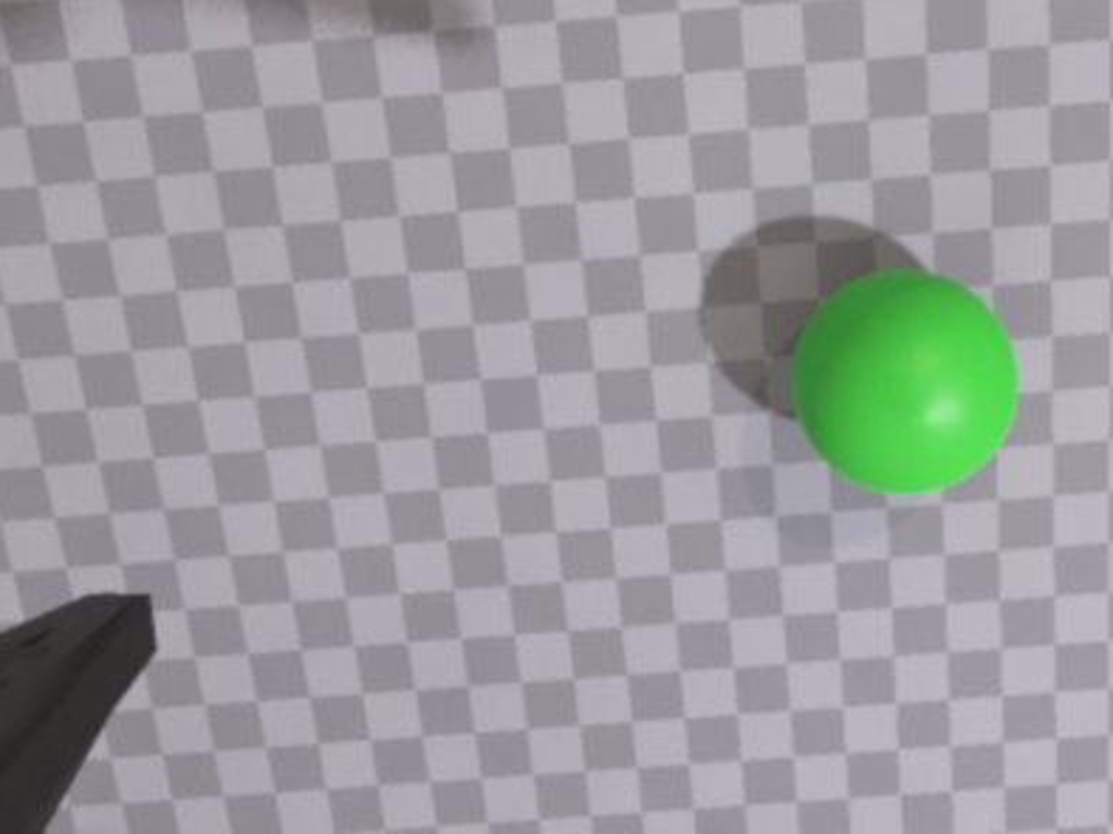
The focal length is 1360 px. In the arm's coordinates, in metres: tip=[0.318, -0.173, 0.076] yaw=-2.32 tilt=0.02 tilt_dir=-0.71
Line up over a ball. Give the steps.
Ball: pixel (905, 383)
Going straight down, the gripper lands at: (710, 262)
Gap right in the picture ≈ 0.031 m
Gap up in the picture ≈ -0.010 m
Picture right, in the arm's axes = (cos(yaw), sin(yaw)) = (cos(-2.32), sin(-2.32)) = (-0.681, -0.732)
Picture up, in the arm's axes = (-sin(yaw), cos(yaw)) = (0.732, -0.681)
Move = gap right × picture right + gap up × picture up = 0.031 × (-0.681, -0.732) + (-0.010) × (0.732, -0.681) = (-0.028, -0.016) m
Goal = tip + move = (0.318, -0.173) + (-0.028, -0.016) = (0.290, -0.189) m
Distance to move = √((-0.028)² + (-0.016)²) = 0.032 m
Lined up already (within 0.02 m)? 0.032 ≥ 0.02, so no
